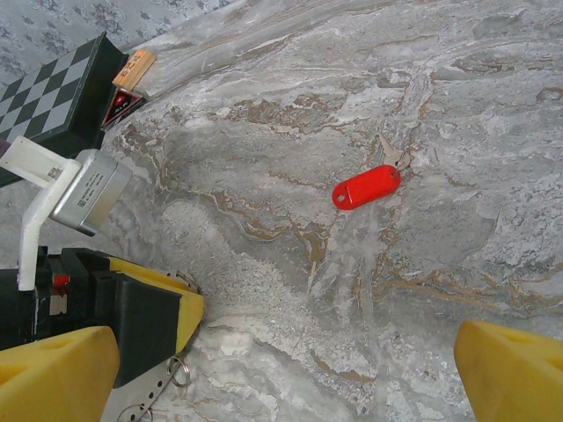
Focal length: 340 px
Input: Sorting detections by x ascending, would the key at (x=396, y=157) come after or before an object sitting exactly at the image centre?
a: after
b: before
Output: a
Input: If I nudge the key at (x=396, y=157) horizontally to increase its separation from the gripper, does it move left or right?
a: right
b: left
Output: a
